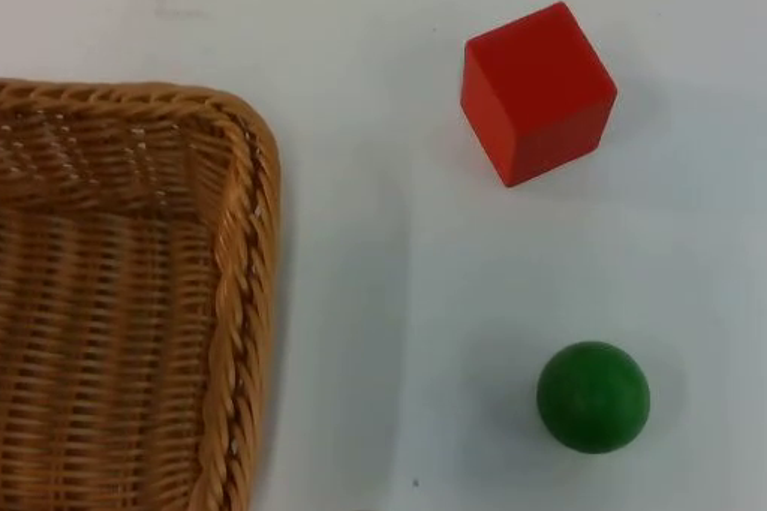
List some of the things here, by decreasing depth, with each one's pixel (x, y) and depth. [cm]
1. red cube: [538, 98]; 37.6 cm
2. green ball: [593, 397]; 34.3 cm

